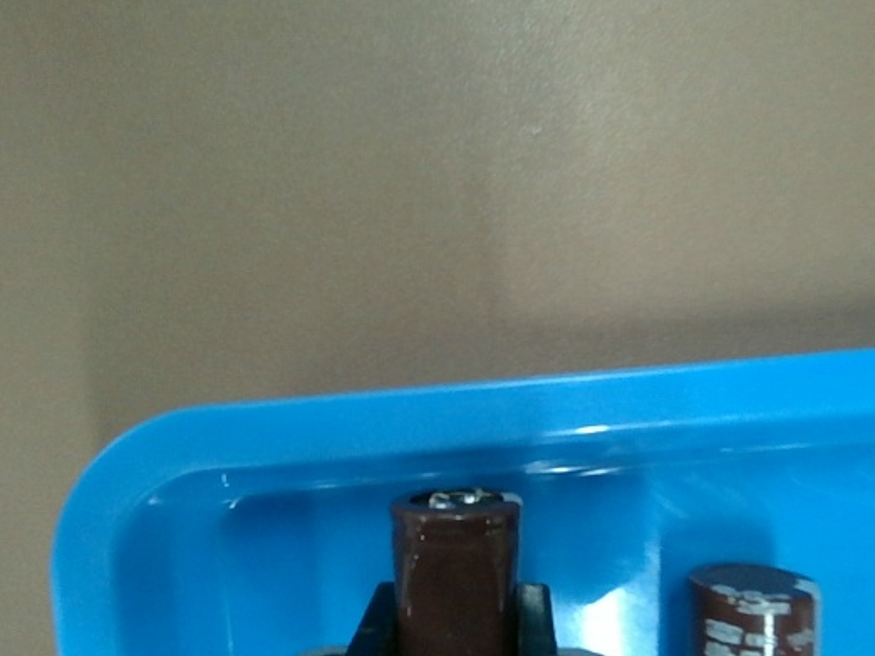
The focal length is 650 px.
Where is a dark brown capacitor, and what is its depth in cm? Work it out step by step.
Position in the image: (453, 536)
Endpoints: (399, 641), (515, 641)
Apparent size = 515 - 399 = 116 px
Actual size ≈ 2.4 cm
Distance = focal length · actual size / apparent size = 650 · 2.4 / 116 = 13.4 cm
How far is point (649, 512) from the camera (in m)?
0.17
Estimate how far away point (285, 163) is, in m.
0.16
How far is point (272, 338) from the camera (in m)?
0.17
